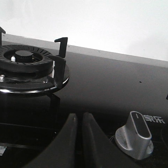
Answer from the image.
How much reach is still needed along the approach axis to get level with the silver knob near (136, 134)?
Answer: The silver knob near (136, 134): 0.045 meters.
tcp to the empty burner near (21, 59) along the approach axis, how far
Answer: Estimated 0.199 meters.
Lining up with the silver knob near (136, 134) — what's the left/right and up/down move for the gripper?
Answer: Shift 0.057 meters to the right and 0.044 meters down.
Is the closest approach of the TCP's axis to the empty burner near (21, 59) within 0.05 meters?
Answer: no
